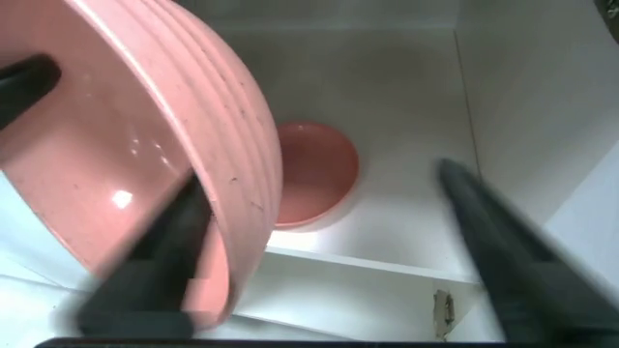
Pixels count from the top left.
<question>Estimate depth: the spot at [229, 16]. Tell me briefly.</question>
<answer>Somewhere near 67.8 centimeters.</answer>
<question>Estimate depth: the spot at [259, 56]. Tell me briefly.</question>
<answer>Somewhere near 64.0 centimeters.</answer>
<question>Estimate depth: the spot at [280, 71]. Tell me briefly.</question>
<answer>Somewhere near 60.1 centimeters.</answer>
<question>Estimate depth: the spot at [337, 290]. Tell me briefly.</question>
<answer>Somewhere near 60.4 centimeters.</answer>
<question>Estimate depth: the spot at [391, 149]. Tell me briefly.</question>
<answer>Somewhere near 44.5 centimeters.</answer>
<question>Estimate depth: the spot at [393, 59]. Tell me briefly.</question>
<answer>Somewhere near 59.6 centimeters.</answer>
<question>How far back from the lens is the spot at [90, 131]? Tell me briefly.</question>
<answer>It's 16.2 centimeters away.</answer>
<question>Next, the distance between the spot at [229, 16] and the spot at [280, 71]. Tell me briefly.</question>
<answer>roughly 20.0 centimeters</answer>
